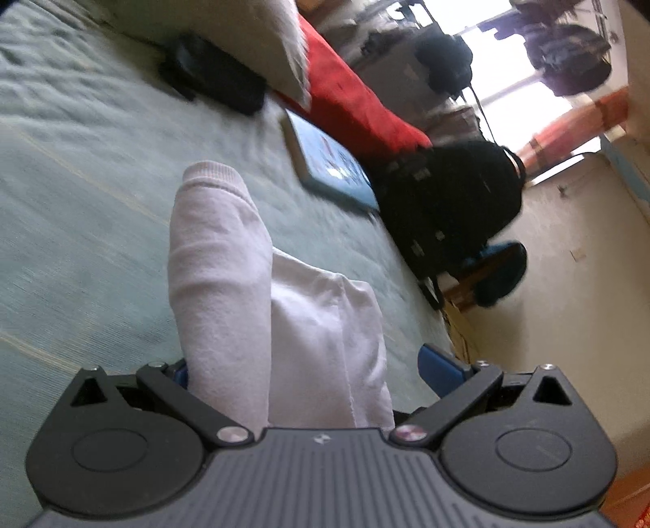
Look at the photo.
the point at (379, 132) observed depth	0.816 meters
the point at (96, 110) to the green bed at (81, 202) straight line	0.126 meters
farther from viewpoint the point at (432, 212) vs the green bed at (81, 202)	the point at (432, 212)
the point at (451, 120) camera depth	1.792 meters
sensor-to-point at (96, 110) distance	0.215 meters
the point at (537, 108) distance to camera	1.991 meters
